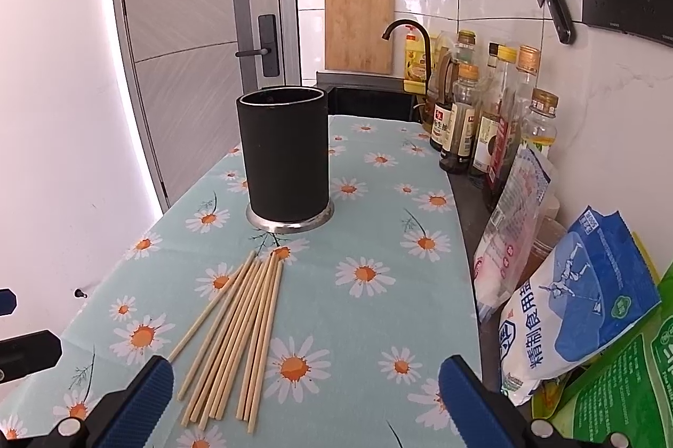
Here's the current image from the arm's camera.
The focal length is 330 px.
Question: How much jaw opening does the black cylindrical holder require? Report lengths in cm. Round it. Write numbers in words.
Answer: Ten centimetres.

Question: I need to know which is nearer the camera, the black cylindrical holder or the sink tap.
Answer: The black cylindrical holder.

Question: If you stretched a string from the sink tap @ column 396, row 23 straight to the black cylindrical holder @ column 283, row 121, how long would it be? Report lengths in cm. Round it. Write numbers in words.
Answer: Eighty-one centimetres.

